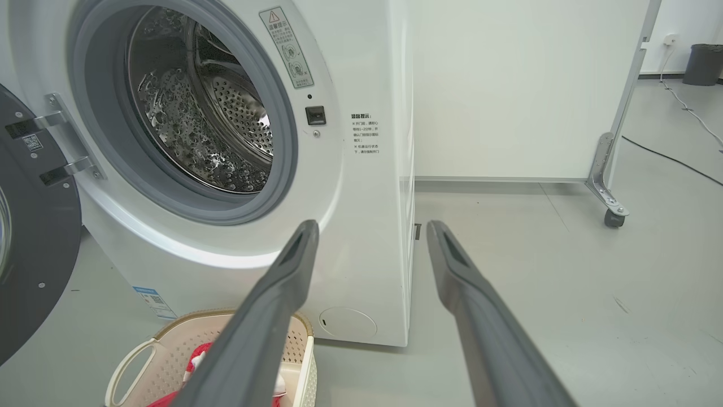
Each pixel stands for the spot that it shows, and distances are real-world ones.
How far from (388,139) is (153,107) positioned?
465 mm

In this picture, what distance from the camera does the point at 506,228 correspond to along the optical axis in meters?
0.806

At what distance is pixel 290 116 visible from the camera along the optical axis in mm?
316

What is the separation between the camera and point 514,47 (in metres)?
0.696

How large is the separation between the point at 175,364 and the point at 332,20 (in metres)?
0.556

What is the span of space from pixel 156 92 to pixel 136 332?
53.1cm

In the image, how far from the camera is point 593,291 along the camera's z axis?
594mm

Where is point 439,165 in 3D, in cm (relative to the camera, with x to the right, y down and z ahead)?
(26.9, -11.8, 93.4)

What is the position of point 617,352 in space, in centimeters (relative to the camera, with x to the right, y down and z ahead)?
(46.7, 27.4, 47.9)

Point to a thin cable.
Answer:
[683,164]

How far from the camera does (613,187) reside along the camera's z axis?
91.8cm

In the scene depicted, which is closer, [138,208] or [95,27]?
[95,27]

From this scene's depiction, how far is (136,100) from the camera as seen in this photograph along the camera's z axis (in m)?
0.436

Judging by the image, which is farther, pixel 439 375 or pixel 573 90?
pixel 573 90

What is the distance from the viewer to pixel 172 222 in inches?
17.87

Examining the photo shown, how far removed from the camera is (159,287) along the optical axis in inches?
21.07

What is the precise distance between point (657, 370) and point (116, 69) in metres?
0.981

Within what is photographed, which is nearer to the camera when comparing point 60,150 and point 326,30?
point 326,30
